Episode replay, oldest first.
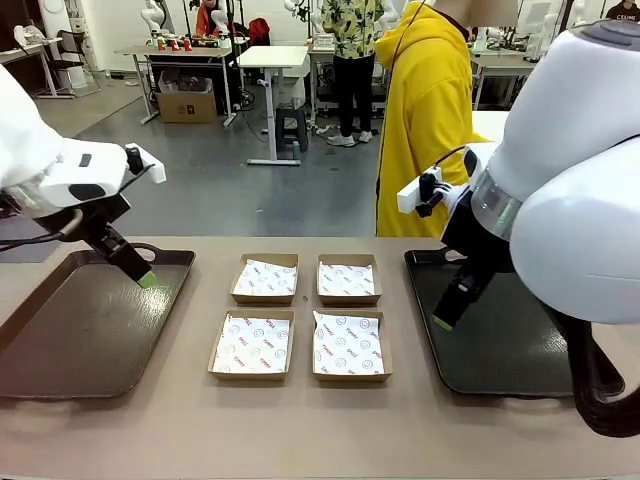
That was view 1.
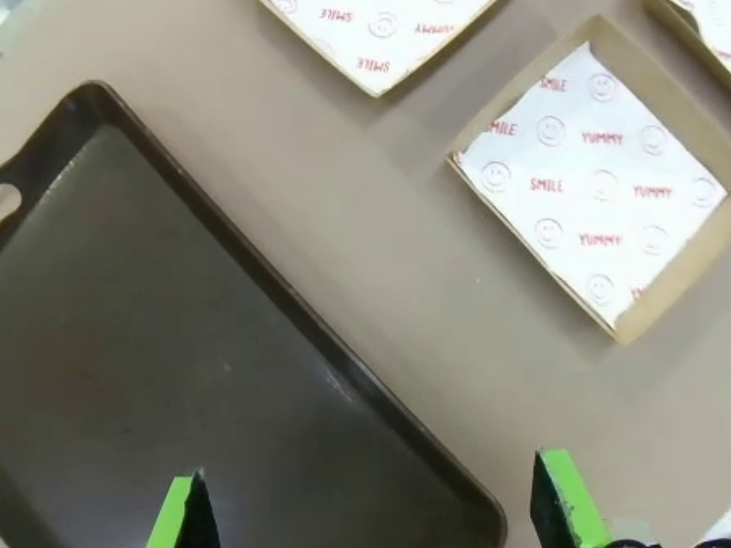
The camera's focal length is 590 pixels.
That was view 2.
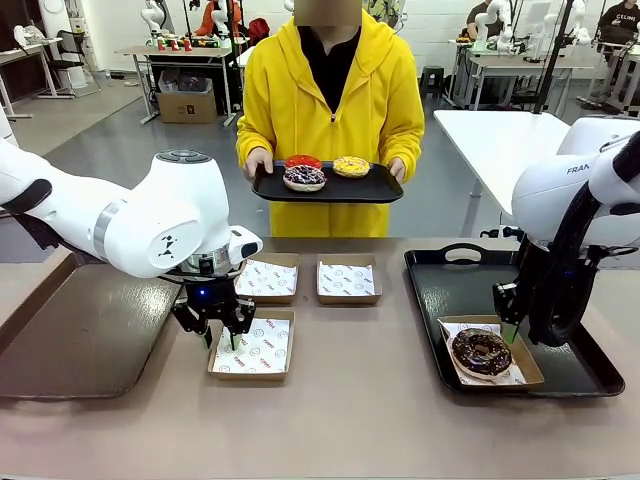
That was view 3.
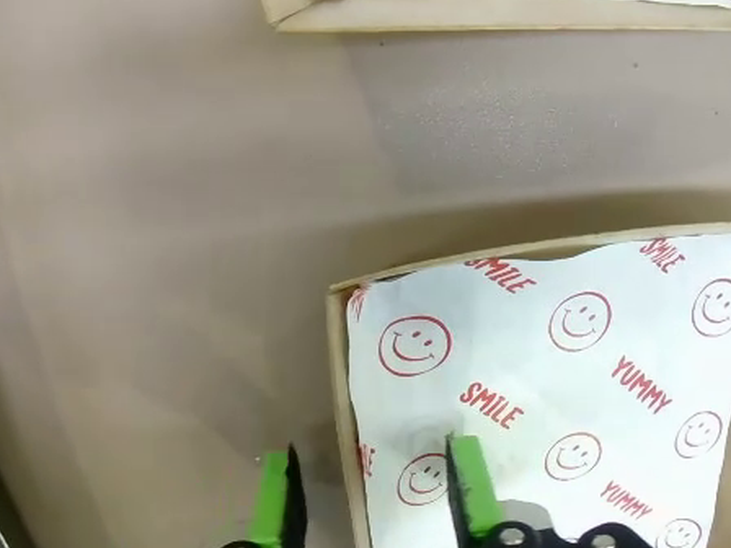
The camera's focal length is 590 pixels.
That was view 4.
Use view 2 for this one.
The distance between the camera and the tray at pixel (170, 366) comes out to 34.7 cm.
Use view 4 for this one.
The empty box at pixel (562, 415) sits 15.8 cm from the camera.
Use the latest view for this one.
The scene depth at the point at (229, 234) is 14.0 cm.
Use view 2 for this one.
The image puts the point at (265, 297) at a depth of 34.0 cm.
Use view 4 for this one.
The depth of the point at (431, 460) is 16.0 cm.
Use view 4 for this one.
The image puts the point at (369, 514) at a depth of 16.1 cm.
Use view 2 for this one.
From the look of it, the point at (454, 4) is 33.5 cm from the camera.
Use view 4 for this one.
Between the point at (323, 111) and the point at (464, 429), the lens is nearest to the point at (323, 111).
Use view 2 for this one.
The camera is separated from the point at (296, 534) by 33.3 cm.
